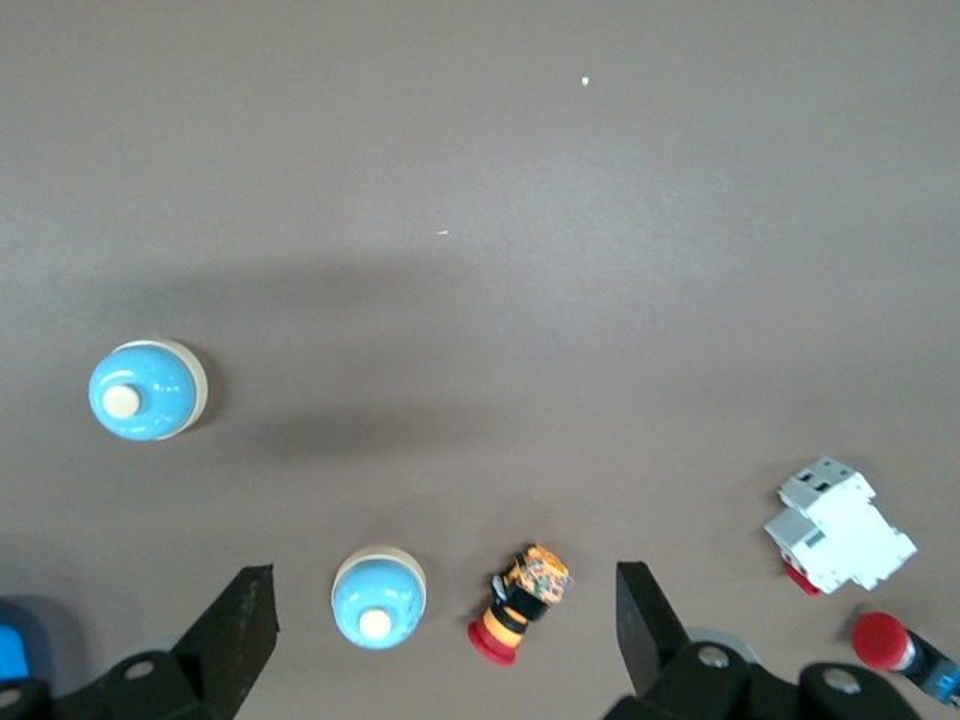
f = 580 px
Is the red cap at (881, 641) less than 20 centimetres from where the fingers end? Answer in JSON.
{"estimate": false}
